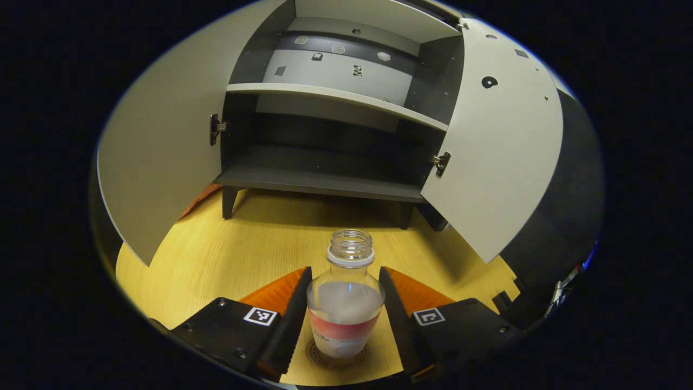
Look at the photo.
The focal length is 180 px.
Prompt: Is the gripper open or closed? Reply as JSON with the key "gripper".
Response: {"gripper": "open"}

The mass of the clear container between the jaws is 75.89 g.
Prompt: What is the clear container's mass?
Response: 75.89 g

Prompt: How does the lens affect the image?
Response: fisheye distortion with dark edges

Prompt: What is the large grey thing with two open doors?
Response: a cabinet

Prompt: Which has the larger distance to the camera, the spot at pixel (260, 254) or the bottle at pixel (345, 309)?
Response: spot at pixel (260, 254)

